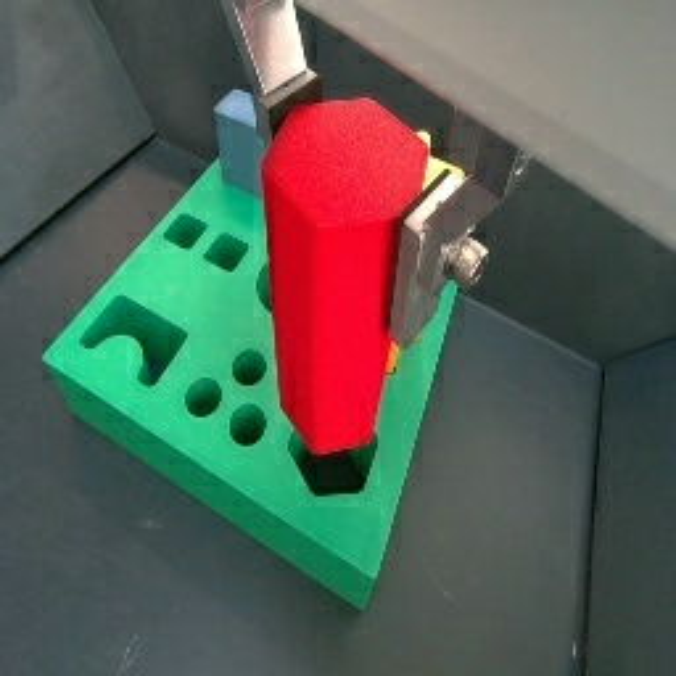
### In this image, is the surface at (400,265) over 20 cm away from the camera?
no

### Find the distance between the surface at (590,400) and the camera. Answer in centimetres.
33.5 cm

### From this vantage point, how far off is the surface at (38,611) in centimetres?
23.4 cm

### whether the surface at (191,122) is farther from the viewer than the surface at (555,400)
yes

